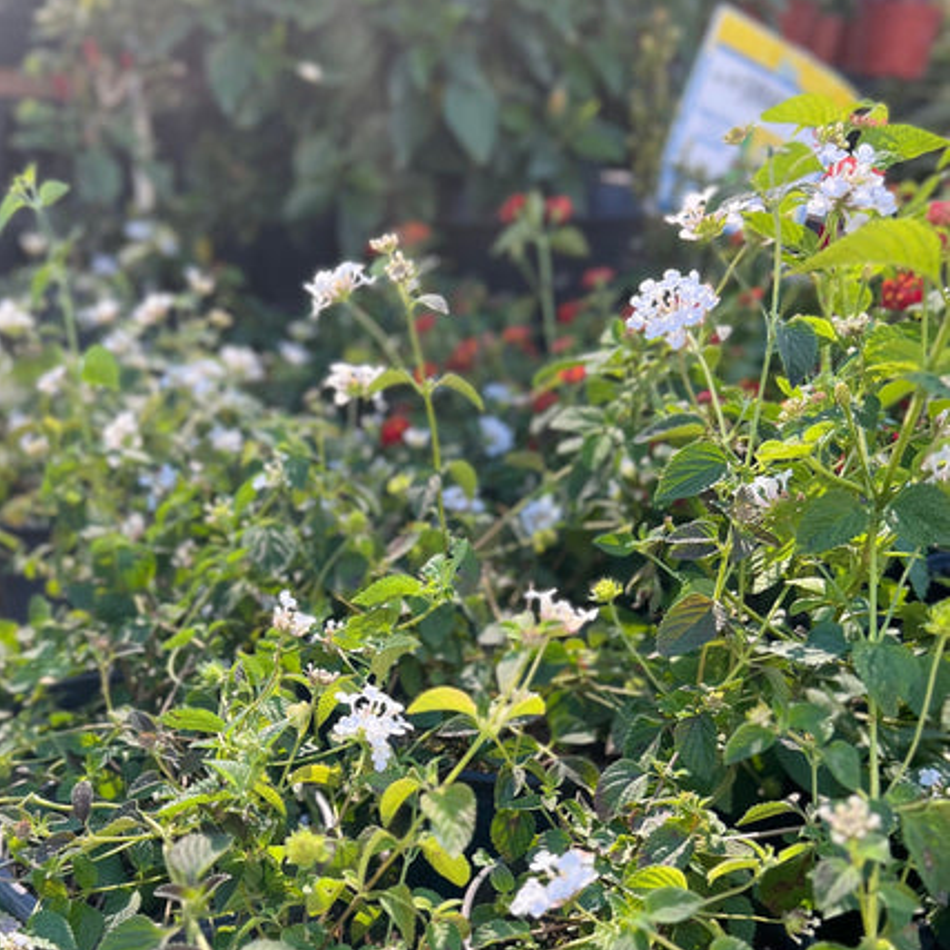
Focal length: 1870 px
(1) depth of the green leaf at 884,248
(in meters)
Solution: About 0.82 m.
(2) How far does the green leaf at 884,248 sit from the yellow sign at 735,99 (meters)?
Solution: About 1.24 m.
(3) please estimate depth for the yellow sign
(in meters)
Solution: About 1.96 m.
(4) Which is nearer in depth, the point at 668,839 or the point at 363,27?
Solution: The point at 668,839.
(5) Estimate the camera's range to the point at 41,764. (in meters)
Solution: About 1.18 m.
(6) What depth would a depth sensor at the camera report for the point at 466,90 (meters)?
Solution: About 2.12 m.
